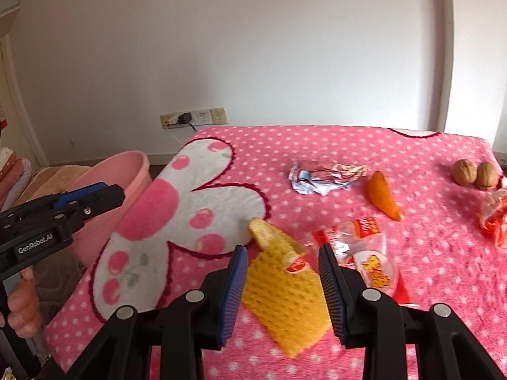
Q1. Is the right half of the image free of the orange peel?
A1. no

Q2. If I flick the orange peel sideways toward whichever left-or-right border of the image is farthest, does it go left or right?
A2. left

